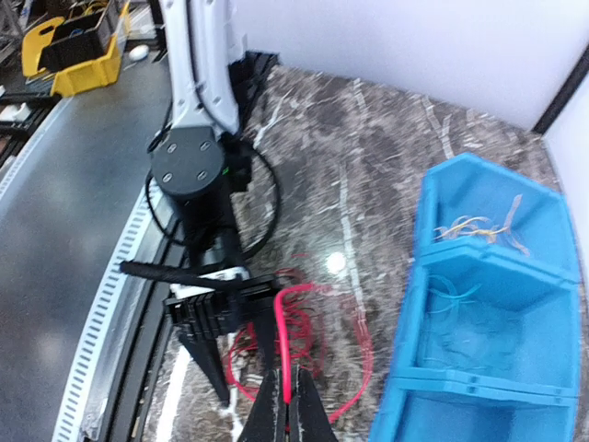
Measured from the camera, is pixel (92,183) farther than the yellow bin at (92,75)? Reply YES or NO. Answer: NO
Measured from the camera, is pixel (313,133) farther than pixel (91,230)? Reply YES or NO. Answer: YES
Measured from the camera, is pixel (57,29) farther than pixel (503,347)? Reply YES or NO. Answer: YES
Measured from the camera, is pixel (330,197) farther than pixel (130,304)? Reply YES or NO. Answer: YES
Let me check the distance from the yellow bin at (92,75) to pixel (330,197). A rough figure will do. Answer: 604 millimetres
